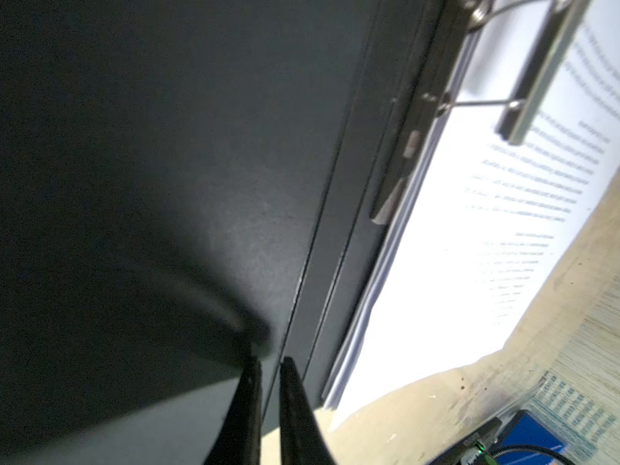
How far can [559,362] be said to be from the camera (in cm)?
61.0

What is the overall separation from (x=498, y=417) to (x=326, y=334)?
1.868 ft

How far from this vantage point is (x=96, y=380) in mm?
65

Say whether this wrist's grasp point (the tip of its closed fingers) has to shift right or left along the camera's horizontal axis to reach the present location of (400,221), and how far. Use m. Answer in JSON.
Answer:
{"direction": "right", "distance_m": 0.047}

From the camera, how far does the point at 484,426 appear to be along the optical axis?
0.465 metres

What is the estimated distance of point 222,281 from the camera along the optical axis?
74 mm

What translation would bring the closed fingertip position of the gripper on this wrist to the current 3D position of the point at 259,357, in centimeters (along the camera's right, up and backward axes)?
(-0.7, 0.4, -0.5)

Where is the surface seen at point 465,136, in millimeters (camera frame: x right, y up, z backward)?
(56, 33, -101)

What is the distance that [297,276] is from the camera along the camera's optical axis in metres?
0.091

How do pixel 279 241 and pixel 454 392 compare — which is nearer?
pixel 279 241

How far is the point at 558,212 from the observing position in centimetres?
20.3

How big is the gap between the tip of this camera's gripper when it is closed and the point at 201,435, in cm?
4.2

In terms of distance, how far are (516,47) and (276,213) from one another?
9.5cm

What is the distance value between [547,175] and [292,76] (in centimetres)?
16.8

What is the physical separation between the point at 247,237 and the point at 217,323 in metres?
0.029

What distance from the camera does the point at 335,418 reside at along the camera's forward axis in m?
0.159

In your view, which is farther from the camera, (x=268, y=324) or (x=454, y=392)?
(x=454, y=392)

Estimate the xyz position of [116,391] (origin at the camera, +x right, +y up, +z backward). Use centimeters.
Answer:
(-5.7, -4.4, -7.0)

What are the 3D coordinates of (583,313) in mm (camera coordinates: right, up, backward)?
(453, -126, -500)

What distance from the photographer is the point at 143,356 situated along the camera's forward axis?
0.070 m

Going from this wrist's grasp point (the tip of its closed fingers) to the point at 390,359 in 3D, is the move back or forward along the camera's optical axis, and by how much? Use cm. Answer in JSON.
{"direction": "forward", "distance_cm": 6.6}

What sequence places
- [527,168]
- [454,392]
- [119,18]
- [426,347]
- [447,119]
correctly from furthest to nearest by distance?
[454,392] > [426,347] > [527,168] > [447,119] > [119,18]

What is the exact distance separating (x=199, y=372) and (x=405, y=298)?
100 mm

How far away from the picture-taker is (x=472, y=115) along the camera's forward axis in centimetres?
9.8

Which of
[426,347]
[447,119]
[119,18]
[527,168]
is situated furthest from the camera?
[426,347]

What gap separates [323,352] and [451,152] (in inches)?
3.70

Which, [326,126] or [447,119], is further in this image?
[447,119]
